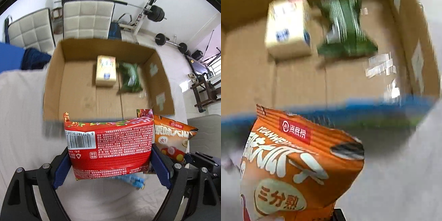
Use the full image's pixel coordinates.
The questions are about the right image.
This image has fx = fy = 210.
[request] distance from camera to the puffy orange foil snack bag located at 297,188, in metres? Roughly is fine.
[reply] 0.07 m.
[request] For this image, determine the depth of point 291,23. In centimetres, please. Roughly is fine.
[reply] 31 cm.
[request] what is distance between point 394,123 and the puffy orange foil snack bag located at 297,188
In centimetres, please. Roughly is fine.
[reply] 21 cm.
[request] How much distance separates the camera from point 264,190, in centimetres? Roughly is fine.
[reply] 7 cm.
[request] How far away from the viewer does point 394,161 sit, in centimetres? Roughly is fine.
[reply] 26 cm.
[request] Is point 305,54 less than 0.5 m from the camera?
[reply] Yep.
